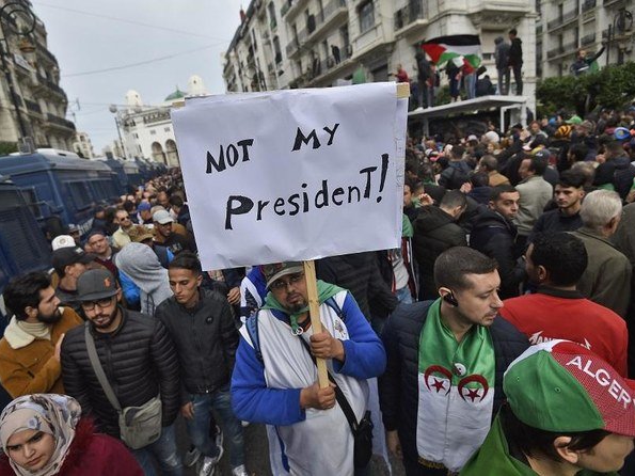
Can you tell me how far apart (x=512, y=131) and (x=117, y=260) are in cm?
1049

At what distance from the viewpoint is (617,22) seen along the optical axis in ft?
109

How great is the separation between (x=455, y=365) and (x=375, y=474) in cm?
159

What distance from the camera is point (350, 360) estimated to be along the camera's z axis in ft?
5.85

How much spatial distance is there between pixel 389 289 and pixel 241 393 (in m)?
1.78

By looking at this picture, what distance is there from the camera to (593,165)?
4914 millimetres

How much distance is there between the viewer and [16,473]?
60.0 inches

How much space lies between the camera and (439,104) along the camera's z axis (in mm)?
18996

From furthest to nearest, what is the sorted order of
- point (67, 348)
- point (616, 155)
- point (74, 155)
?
1. point (74, 155)
2. point (616, 155)
3. point (67, 348)

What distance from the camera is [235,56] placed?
201ft

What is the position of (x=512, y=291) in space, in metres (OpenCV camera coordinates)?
(1.72, 0.48, 3.36)

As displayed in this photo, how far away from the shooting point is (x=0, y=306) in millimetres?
3137

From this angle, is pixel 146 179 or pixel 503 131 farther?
pixel 146 179

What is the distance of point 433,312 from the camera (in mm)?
1854

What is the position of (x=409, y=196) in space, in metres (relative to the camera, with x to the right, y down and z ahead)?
(1.00, -0.45, 4.15)

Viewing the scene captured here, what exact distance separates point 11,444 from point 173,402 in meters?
1.15

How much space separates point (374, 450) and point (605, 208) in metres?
2.18

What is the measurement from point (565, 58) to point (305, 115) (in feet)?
159

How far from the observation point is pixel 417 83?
1913 cm

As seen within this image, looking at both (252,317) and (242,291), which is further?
(242,291)

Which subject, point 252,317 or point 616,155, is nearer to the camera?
point 252,317

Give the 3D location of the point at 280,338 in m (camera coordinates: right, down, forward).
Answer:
(-0.18, 0.49, 1.80)

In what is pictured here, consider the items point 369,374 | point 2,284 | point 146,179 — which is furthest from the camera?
point 146,179
